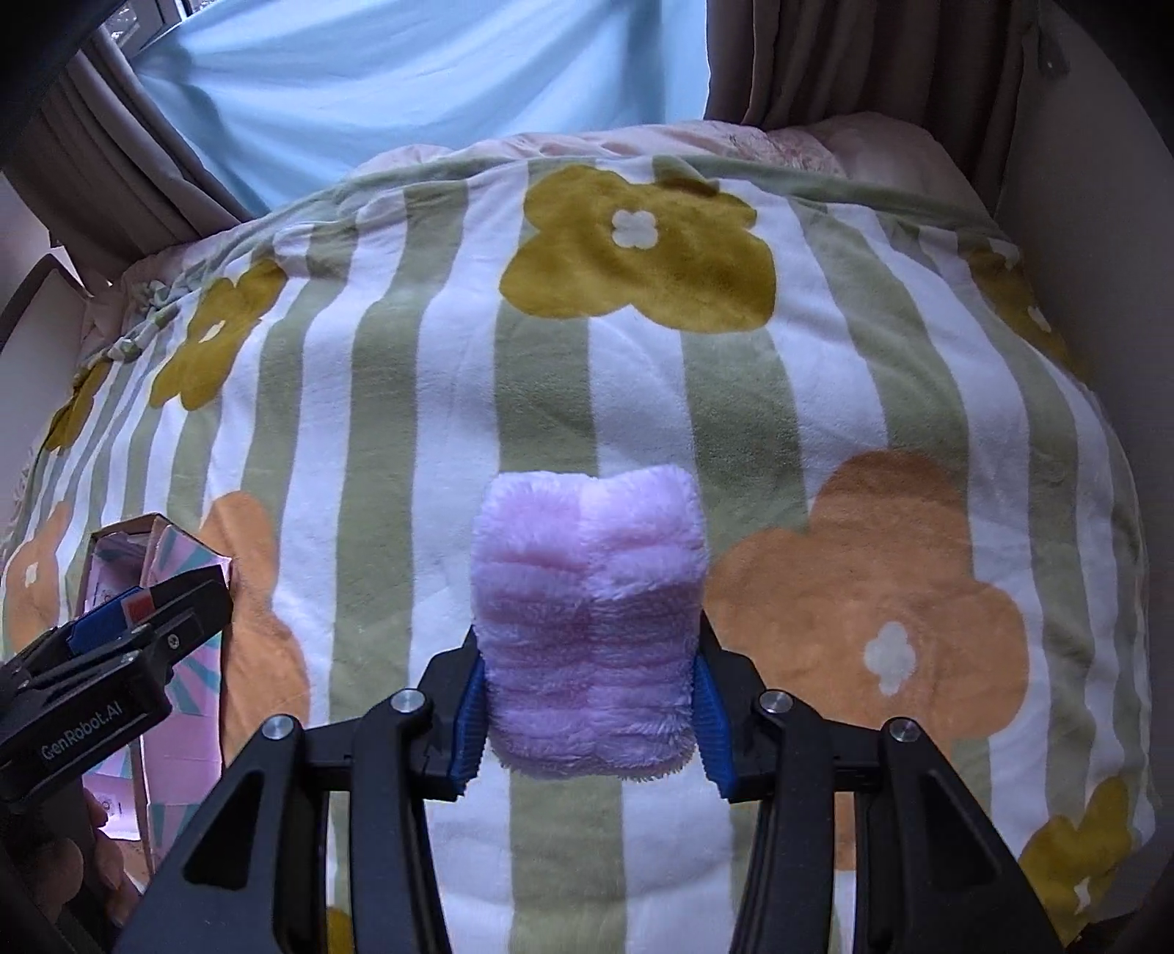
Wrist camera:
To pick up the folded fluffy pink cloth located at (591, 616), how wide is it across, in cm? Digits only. 4.7
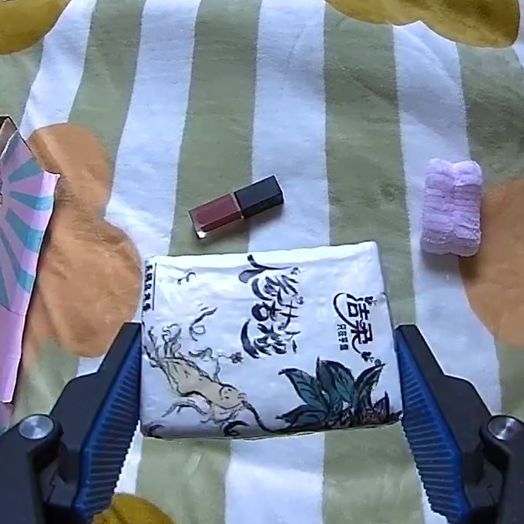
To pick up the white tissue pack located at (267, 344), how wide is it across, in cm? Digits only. 5.8
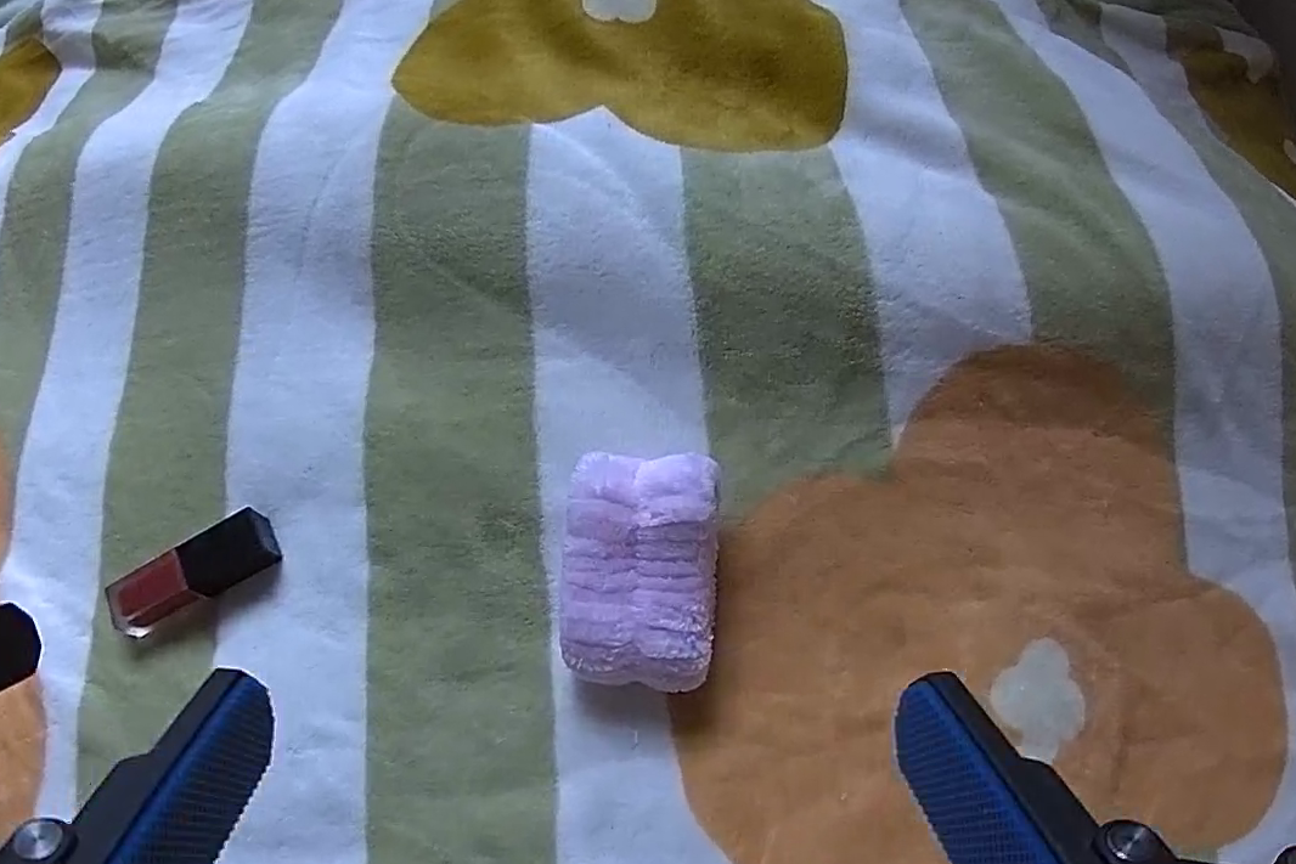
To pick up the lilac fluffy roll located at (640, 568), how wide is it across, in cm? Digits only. 5.2
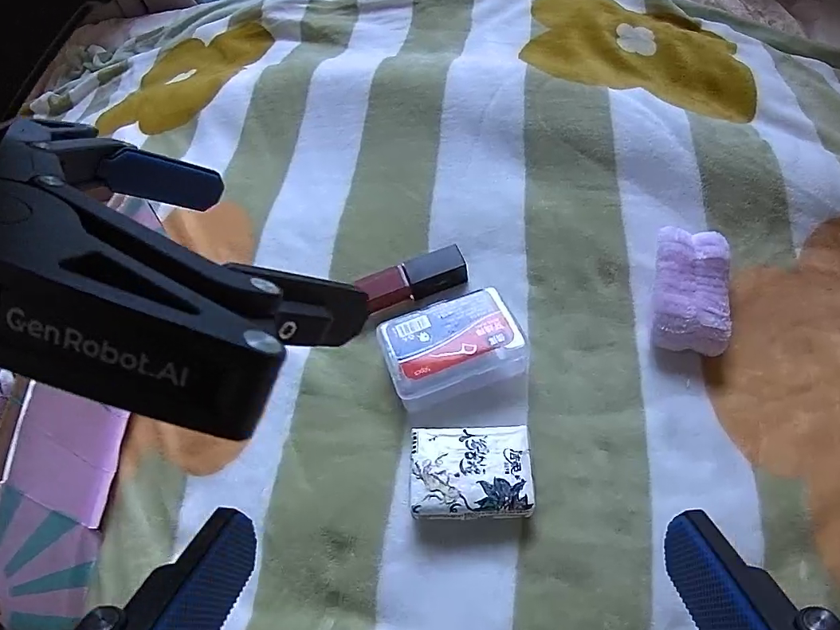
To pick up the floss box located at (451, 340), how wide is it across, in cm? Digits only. 5.5
